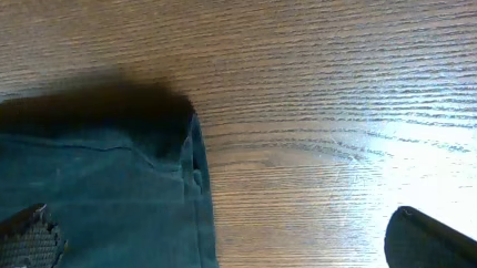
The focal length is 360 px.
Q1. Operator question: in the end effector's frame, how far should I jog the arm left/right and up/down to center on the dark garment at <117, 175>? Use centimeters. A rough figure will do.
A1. left 6, then down 6

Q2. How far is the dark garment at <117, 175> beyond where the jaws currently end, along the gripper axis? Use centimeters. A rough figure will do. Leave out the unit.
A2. 10

